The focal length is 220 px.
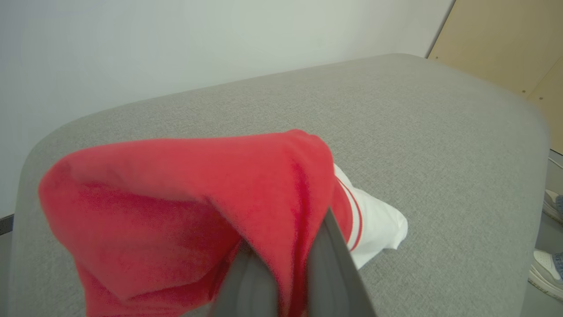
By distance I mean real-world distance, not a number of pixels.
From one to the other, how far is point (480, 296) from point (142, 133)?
1.239 ft

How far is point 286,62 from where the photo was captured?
0.535 meters

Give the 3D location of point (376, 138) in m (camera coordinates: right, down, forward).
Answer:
(0.127, -0.050, 0.297)

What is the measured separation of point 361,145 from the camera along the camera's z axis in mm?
280

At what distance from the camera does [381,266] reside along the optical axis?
0.182 m

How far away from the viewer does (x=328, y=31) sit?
0.556m

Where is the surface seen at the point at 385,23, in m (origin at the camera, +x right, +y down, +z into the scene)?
(0.313, -0.465, 0.658)

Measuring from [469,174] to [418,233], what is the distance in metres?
0.143

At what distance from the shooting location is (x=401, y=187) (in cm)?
24.9

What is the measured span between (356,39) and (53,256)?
773 mm

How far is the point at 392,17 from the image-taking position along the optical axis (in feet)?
2.157

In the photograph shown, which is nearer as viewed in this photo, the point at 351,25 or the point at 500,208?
the point at 500,208

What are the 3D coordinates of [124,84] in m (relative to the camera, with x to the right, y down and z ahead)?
(-0.262, -0.150, 0.355)

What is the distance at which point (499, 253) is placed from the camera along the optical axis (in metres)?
0.207

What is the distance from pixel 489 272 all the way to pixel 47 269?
38.4cm

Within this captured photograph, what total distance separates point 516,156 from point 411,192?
229mm

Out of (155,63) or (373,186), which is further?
(155,63)

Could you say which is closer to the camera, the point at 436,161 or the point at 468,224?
the point at 468,224

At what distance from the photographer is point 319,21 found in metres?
0.523

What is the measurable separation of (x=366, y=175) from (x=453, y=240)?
0.340ft

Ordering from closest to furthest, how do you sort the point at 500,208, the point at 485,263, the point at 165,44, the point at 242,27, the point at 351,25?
the point at 485,263 → the point at 500,208 → the point at 165,44 → the point at 242,27 → the point at 351,25

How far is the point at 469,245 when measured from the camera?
8.25 inches

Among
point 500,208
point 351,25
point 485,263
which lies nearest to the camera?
point 485,263
